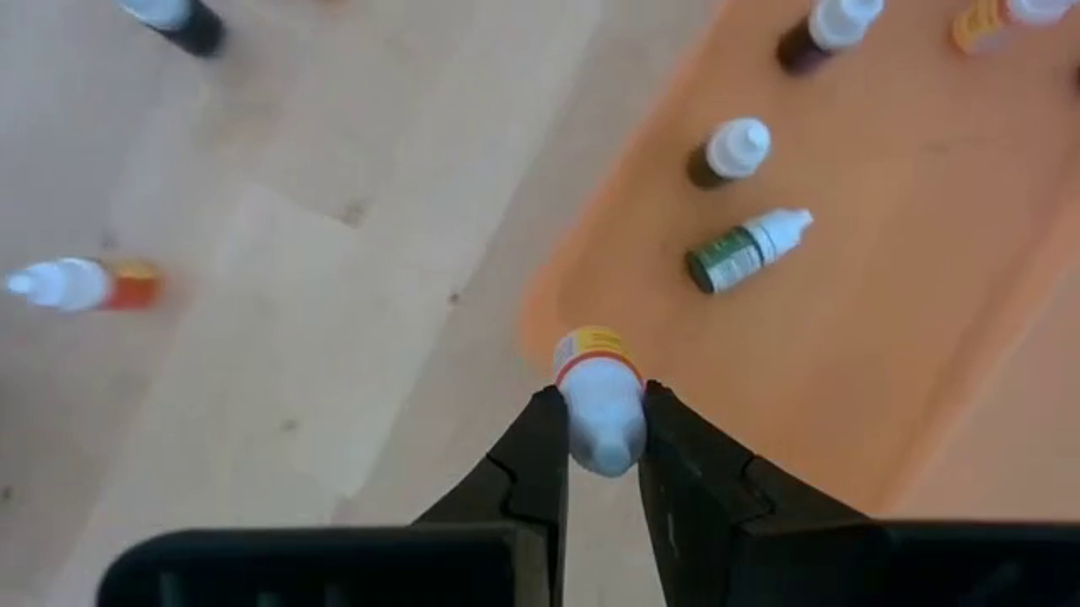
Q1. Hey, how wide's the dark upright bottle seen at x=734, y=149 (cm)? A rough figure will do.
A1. 2 cm.

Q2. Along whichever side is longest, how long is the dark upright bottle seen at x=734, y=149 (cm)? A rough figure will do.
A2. 3 cm.

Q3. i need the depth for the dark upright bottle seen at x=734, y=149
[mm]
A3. 198 mm.

